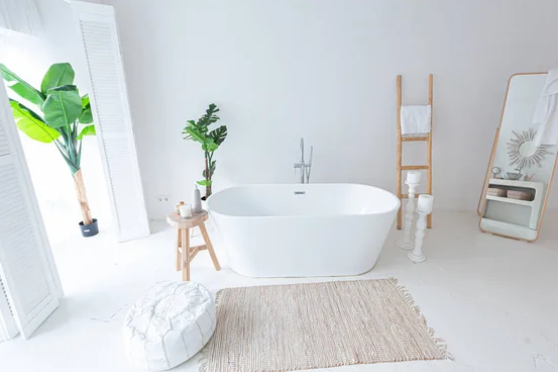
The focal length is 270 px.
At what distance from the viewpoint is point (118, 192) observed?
2.50 metres

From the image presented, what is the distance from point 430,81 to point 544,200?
1423mm

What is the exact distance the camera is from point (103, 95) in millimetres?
2300

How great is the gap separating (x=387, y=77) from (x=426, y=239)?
5.19 feet

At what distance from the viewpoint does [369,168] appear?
2812 mm

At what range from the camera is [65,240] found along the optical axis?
8.73 feet

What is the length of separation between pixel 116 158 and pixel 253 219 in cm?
152

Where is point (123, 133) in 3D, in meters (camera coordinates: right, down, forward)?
(-1.38, -0.46, 2.42)

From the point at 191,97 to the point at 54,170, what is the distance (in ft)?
4.83

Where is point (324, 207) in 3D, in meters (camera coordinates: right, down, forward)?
(0.44, 0.21, 2.53)

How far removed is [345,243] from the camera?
6.04 feet

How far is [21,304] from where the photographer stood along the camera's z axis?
1.56 m

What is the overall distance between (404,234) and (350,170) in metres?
0.83

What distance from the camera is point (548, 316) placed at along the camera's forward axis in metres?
1.54

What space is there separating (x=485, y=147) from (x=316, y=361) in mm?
2723

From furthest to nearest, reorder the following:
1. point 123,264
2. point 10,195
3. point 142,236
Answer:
point 142,236, point 123,264, point 10,195

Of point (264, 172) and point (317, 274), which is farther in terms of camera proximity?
point (264, 172)

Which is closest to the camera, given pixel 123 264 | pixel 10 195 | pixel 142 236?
pixel 10 195

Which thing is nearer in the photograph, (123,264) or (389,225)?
(389,225)

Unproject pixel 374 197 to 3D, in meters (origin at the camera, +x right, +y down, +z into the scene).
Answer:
(0.84, 0.10, 2.31)

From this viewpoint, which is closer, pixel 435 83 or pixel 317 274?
pixel 317 274

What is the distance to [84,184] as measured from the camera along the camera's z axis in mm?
2611

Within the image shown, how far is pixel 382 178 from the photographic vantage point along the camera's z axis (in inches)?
112
